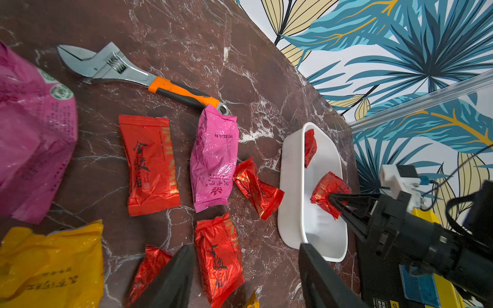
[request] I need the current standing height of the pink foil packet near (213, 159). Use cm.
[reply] It's 4.8 centimeters tall.
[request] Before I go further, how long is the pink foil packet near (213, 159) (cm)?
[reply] close to 12.2 centimeters
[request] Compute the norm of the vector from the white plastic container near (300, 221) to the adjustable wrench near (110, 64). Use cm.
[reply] Approximately 32.0 centimeters.
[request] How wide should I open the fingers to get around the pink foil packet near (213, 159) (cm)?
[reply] roughly 6.3 centimeters
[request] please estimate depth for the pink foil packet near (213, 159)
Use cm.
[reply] 22.7 centimeters or so.
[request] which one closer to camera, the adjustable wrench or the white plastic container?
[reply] I'd say the adjustable wrench.
